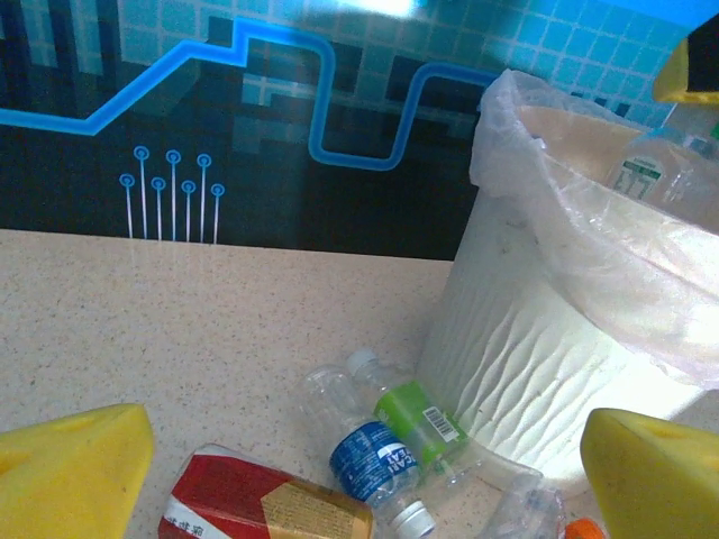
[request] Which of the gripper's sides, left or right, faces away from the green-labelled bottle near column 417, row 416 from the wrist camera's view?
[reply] Left.
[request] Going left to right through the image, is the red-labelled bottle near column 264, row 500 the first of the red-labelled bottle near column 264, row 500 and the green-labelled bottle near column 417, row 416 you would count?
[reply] Yes.
